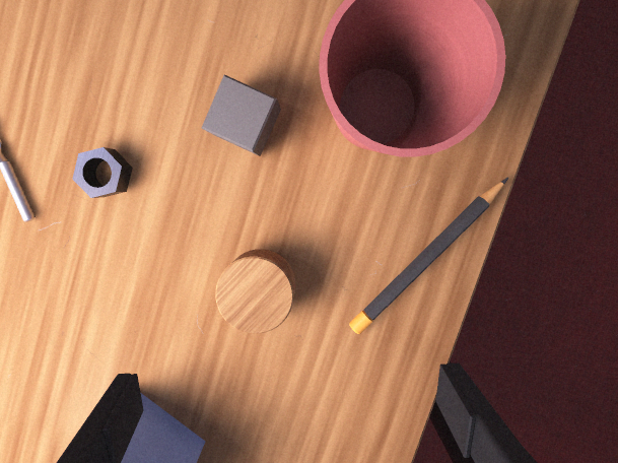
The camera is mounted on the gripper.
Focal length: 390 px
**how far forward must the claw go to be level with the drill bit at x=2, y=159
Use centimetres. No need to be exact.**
15

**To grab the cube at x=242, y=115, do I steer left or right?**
left

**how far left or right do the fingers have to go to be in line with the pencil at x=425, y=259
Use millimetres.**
78 to the right

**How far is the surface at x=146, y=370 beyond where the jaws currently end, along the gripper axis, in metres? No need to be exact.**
0.12

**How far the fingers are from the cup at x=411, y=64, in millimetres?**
168

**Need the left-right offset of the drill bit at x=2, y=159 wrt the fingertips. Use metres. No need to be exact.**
0.17 to the left

